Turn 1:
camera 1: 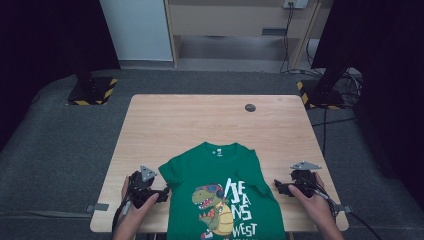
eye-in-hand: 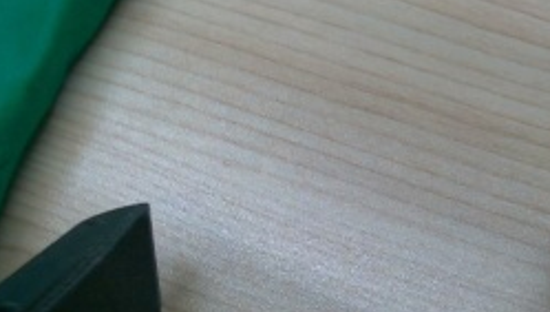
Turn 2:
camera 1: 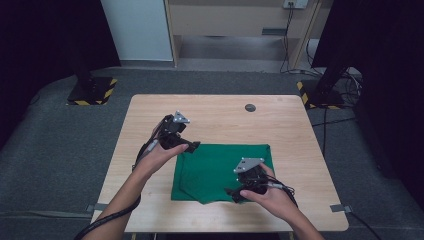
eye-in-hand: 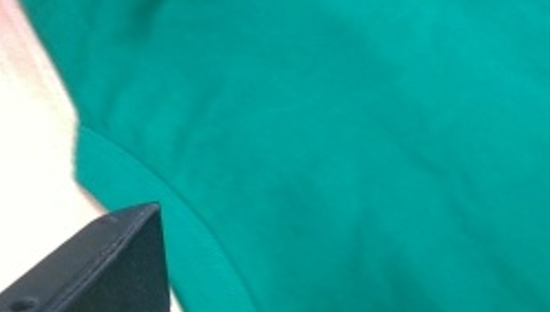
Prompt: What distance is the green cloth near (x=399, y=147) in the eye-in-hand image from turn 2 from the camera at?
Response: Estimated at 18 cm.

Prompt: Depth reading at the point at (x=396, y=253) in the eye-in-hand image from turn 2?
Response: I'd estimate 16 cm.

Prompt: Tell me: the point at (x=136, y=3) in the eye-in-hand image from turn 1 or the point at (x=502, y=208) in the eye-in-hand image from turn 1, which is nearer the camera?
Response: That would be the point at (x=502, y=208) in the eye-in-hand image from turn 1.

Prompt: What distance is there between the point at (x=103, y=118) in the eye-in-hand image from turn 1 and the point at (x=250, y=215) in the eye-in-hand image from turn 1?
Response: approx 5 cm

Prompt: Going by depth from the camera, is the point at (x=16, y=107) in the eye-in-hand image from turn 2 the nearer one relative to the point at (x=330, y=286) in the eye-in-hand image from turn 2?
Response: No.

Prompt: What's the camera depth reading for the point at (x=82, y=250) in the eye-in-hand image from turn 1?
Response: The point at (x=82, y=250) in the eye-in-hand image from turn 1 sits about 7 cm away.

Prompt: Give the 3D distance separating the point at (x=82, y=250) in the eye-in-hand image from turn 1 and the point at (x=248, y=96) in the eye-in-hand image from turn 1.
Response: Around 6 cm.

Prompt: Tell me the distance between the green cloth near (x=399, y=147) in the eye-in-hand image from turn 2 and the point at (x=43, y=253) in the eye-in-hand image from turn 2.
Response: Roughly 13 cm in a straight line.

